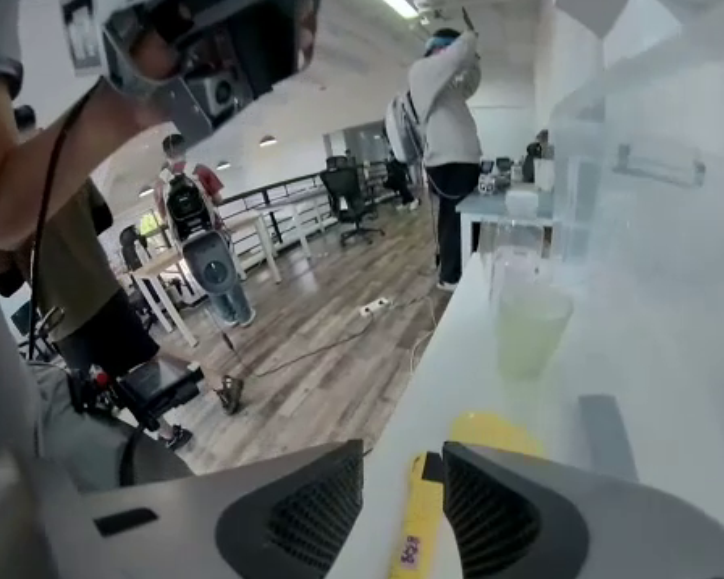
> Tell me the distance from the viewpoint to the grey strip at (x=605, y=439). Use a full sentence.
From where the picture was taken, the grey strip at (x=605, y=439) is about 0.14 m away.
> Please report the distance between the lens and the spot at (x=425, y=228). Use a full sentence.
Relative to the camera, the spot at (x=425, y=228) sits at a depth of 3.37 m.
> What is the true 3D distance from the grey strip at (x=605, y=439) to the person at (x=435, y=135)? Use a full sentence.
The person at (x=435, y=135) lies at a distance from the grey strip at (x=605, y=439) of about 1.46 m.
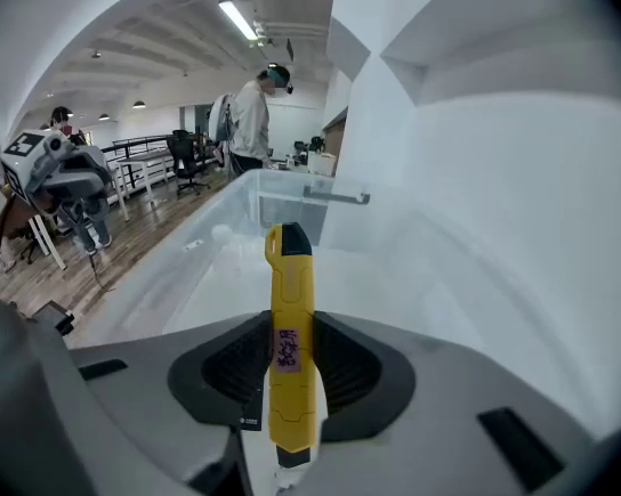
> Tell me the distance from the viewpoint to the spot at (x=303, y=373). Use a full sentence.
From where the picture was taken, the spot at (x=303, y=373) is about 0.10 m away.
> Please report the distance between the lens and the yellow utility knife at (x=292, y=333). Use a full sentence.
Relative to the camera, the yellow utility knife at (x=292, y=333) sits at a depth of 0.10 m.
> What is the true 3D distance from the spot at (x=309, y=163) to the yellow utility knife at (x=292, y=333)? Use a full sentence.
The yellow utility knife at (x=292, y=333) lies at a distance from the spot at (x=309, y=163) of about 1.87 m.
